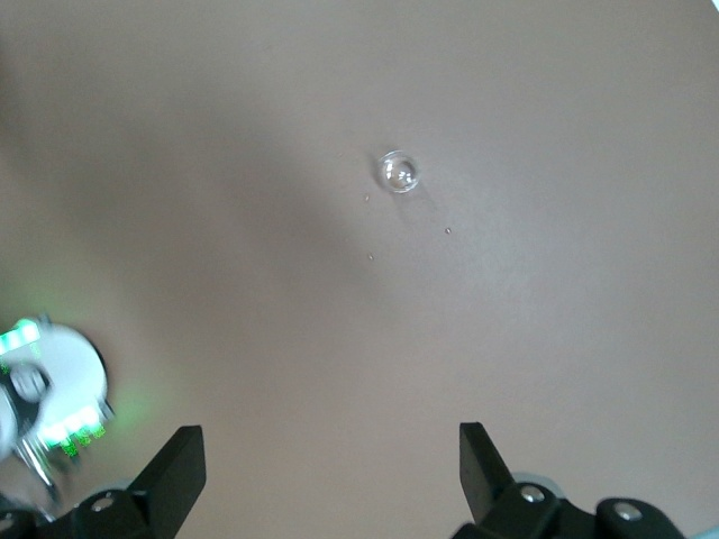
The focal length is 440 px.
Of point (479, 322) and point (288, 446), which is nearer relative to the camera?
point (479, 322)

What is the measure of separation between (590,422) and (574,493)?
0.365 ft

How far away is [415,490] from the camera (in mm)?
652

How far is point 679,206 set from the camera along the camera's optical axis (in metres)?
0.557

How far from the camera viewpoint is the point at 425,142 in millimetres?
579

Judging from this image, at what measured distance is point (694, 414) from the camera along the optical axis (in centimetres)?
59.2

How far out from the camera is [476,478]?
12.8 centimetres

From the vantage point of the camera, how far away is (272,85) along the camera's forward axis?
589 mm

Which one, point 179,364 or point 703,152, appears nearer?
point 703,152

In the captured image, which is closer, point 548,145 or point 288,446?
point 548,145

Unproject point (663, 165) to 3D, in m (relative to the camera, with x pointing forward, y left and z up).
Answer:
(0.552, -0.387, 0.136)

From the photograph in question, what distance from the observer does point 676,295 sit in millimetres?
574

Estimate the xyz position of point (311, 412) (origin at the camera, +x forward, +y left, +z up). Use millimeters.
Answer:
(652, 75, -212)

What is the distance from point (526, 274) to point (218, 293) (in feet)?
1.439

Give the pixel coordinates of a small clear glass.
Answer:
[399,171]

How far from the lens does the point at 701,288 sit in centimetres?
56.9

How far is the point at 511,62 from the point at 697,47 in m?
0.221

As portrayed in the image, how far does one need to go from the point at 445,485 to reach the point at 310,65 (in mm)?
631
